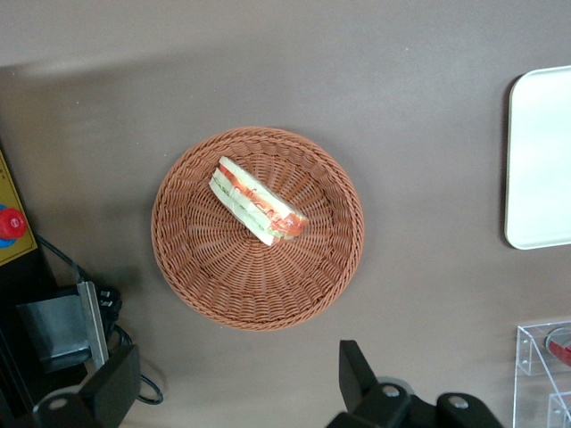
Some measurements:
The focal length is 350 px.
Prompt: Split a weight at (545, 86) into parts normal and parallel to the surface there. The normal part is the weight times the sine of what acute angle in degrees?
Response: 90°

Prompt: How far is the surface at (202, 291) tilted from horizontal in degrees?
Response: 56°

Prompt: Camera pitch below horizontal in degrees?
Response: 77°

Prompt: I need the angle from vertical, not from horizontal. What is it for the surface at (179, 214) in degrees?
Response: 31°

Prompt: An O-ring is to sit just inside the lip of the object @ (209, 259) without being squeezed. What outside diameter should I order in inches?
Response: 10.7 inches

